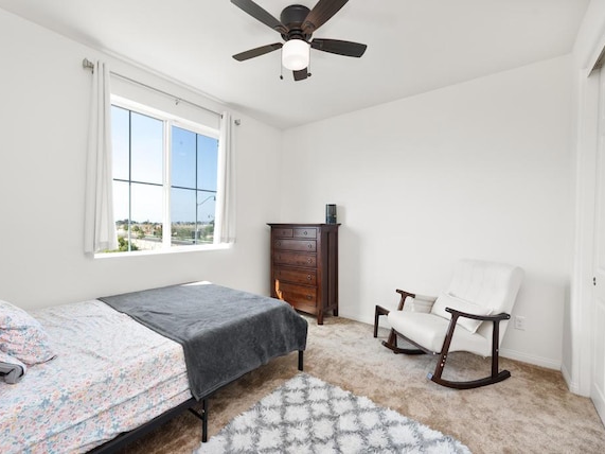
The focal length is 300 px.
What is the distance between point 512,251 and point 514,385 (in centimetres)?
115

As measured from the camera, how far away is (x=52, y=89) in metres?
2.22

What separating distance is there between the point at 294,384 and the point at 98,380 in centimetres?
138

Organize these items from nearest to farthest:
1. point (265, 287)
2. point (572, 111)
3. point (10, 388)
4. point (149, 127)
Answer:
point (10, 388) → point (572, 111) → point (149, 127) → point (265, 287)

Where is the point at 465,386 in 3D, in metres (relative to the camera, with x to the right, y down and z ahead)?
(1.20, 1.18, 2.26)

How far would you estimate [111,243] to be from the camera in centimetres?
248

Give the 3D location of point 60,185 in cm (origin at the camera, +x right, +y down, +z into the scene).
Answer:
(-192, -33, 227)

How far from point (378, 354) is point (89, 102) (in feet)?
11.1

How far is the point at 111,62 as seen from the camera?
8.38 ft

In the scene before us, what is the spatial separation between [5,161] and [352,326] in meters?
3.54

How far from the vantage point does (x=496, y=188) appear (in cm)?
293

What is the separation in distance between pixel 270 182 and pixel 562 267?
10.9 ft

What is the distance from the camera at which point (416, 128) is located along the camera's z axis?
3377 millimetres

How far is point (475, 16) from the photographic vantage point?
2116 mm

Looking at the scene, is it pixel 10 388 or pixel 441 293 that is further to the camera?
pixel 441 293

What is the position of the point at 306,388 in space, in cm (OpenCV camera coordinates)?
(3, 119, 220)

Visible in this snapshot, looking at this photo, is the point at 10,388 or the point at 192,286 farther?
the point at 192,286

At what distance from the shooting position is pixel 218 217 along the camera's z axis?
3518 mm

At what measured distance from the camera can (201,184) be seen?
352cm

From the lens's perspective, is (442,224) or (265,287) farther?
(265,287)

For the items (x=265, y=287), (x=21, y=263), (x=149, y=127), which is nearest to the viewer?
(x=21, y=263)

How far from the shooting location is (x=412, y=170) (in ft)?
11.2

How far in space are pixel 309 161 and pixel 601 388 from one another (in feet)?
11.4
